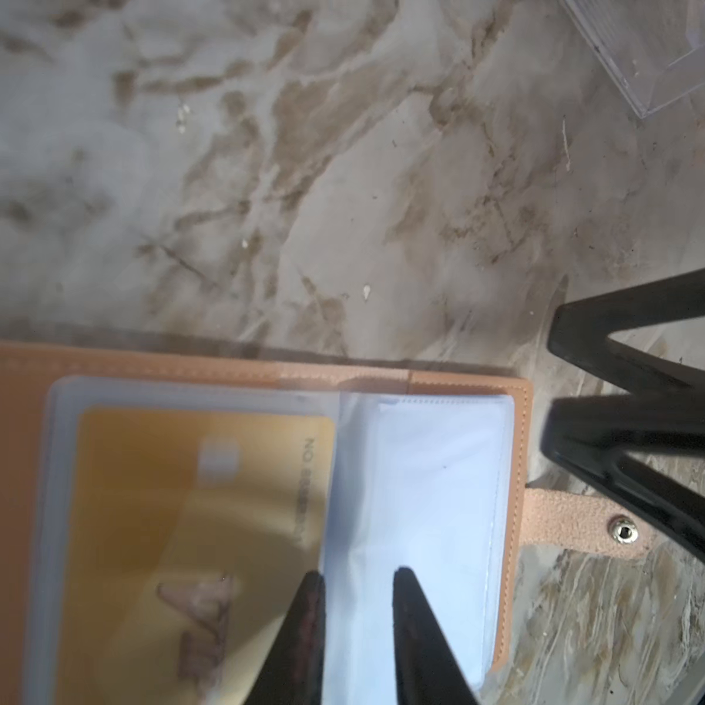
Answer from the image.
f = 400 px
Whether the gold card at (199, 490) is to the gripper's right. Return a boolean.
False
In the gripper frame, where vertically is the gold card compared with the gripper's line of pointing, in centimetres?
2.6 up
